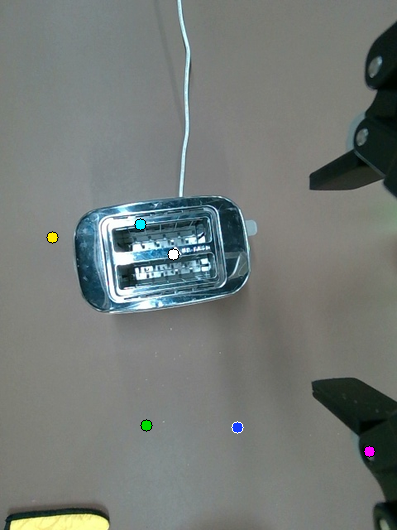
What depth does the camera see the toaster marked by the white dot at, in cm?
Roughly 45.4cm from the viewpoint.
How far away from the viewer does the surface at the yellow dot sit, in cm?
Around 60.3cm.
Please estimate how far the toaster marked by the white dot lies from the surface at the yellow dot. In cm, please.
About 28.6cm apart.
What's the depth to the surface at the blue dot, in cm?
64.1cm.
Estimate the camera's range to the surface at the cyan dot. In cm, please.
Estimated at 45.1cm.
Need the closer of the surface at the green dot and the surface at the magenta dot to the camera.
The surface at the magenta dot is nearer the lens.
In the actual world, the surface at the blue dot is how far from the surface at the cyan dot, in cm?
Around 45.7cm.
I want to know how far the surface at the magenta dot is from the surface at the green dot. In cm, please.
Just about 59.6cm.
